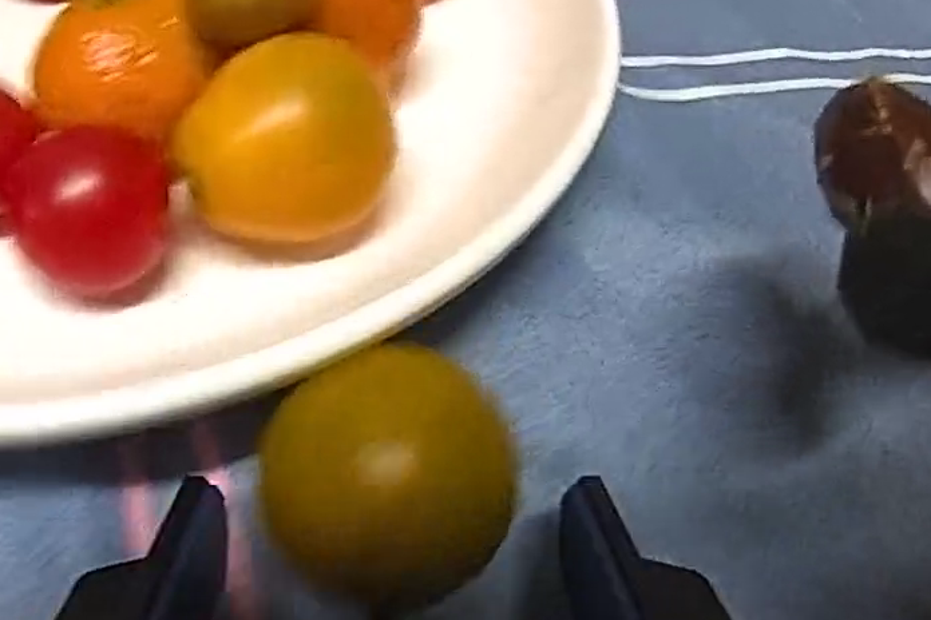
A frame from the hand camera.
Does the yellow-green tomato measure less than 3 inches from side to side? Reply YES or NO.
YES
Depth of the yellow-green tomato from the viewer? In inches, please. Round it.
4 inches
